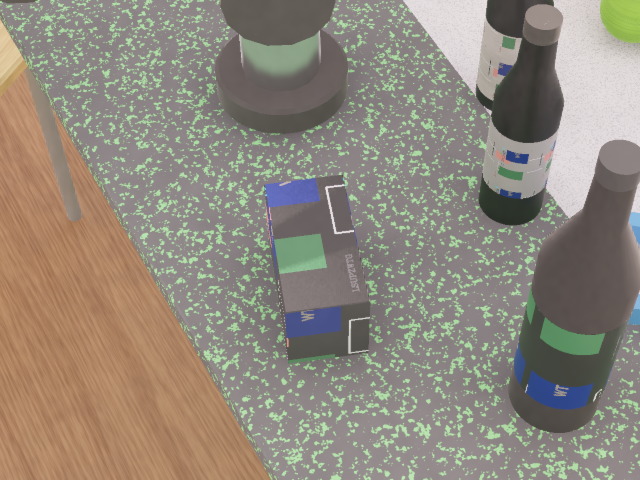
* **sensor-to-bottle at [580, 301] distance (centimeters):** 81.5
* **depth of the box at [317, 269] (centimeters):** 96.9
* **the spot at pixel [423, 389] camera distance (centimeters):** 99.0
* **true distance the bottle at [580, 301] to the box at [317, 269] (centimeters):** 24.0
